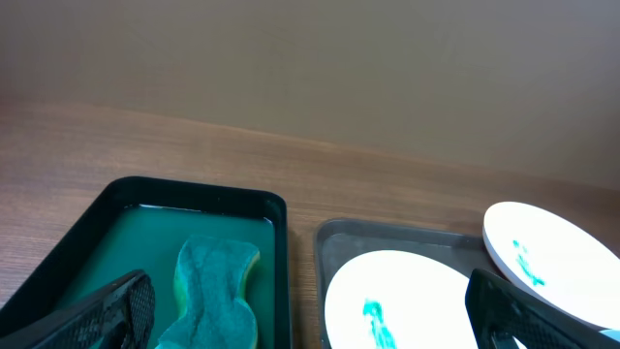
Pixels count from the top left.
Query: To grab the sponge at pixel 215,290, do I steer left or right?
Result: Left
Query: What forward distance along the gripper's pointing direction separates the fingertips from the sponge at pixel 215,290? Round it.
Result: About 0.11 meters
